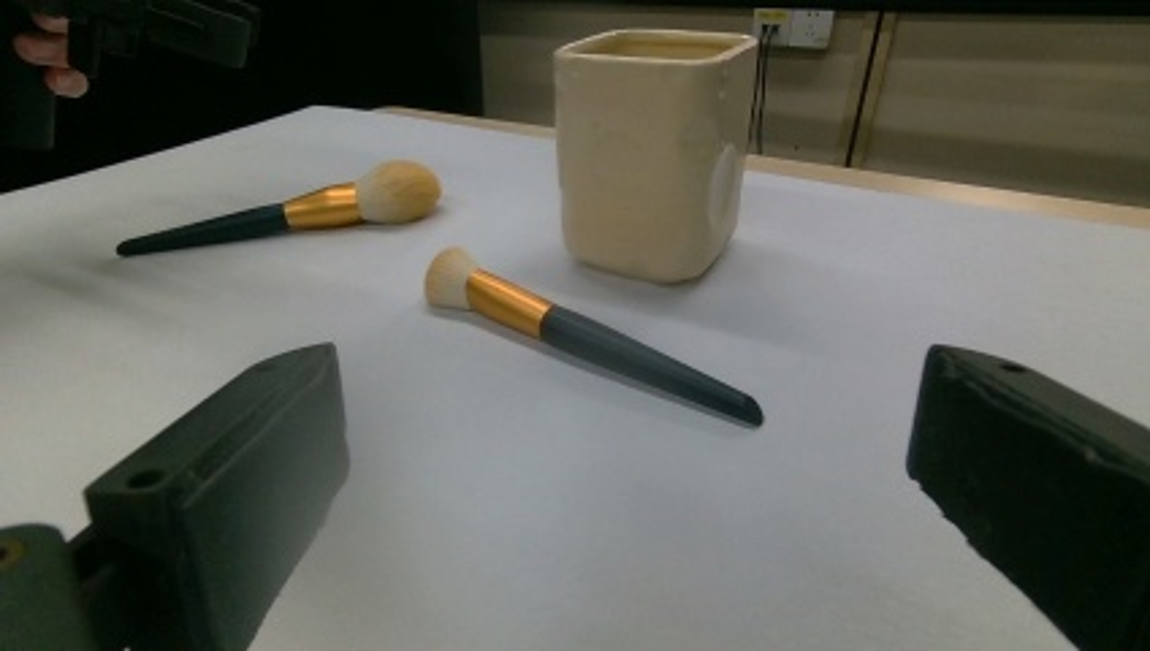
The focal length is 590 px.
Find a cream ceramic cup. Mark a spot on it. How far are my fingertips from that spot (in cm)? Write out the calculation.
Where the fingertips would meet: pixel (620, 359), depth ≈ 11.2 cm
Cream ceramic cup: pixel (652, 85), depth ≈ 24.6 cm
Forward = object depth - fingertip depth = 24.6 - 11.2 = 13.4 cm
Right of the fingertips ≈ 2.4 cm
Down from the fingertips ≈ -10.6 cm
Straight-line distance = sqrt(forward^2 + right^2 + down^2) = sqrt(13.4^2 + 2.4^2 + (-10.6)^2) = 17.3 cm
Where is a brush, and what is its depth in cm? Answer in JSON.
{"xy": [465, 288], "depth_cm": 27.8}
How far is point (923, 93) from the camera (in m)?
1.288
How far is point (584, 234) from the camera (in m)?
0.303
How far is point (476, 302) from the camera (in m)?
0.277
